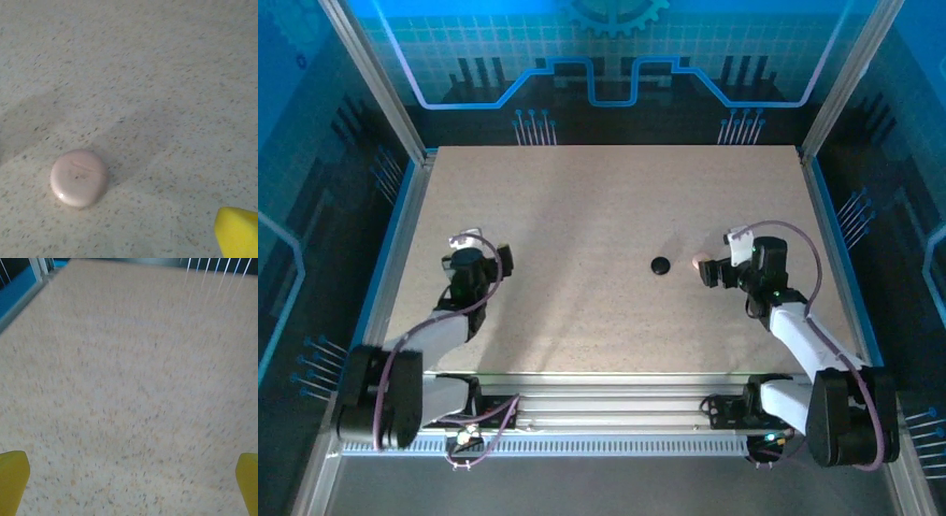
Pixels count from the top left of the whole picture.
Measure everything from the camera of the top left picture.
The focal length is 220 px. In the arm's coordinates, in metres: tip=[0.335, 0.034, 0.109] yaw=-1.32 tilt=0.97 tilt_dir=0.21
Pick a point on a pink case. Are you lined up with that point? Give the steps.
Pink case: at (79, 177)
Going straight down, the gripper lands at: (99, 238)
Gap right in the image ≈ -0.016 m
Gap up in the image ≈ 0.044 m
Image right, in the arm's axes = (cos(yaw), sin(yaw)) = (cos(-1.32), sin(-1.32)) = (0.248, -0.969)
Image up, in the arm's axes = (-sin(yaw), cos(yaw)) = (0.969, 0.248)
Move = gap right * image right + gap up * image up = -0.016 * (0.248, -0.969) + 0.044 * (0.969, 0.248) = (0.039, 0.026) m
Goal = tip + move = (0.335, 0.034) + (0.039, 0.026) = (0.374, 0.060) m
Length of the move = sqrt(0.039^2 + 0.026^2) = 0.047 m
Lined up (within 0.02 m)? 0.047 >= 0.02, so no
